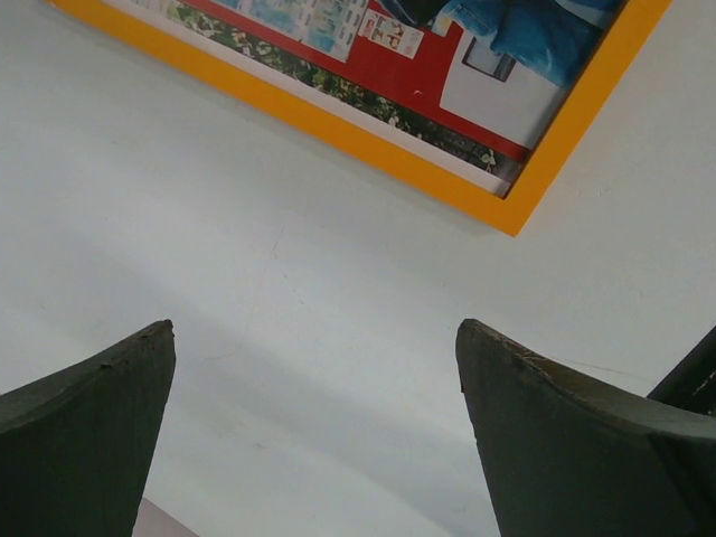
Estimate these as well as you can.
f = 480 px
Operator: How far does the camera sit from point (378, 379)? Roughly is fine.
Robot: 43 centimetres
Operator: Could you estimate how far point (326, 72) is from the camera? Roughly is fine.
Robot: 36 centimetres
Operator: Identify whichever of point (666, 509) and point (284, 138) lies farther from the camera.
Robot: point (284, 138)
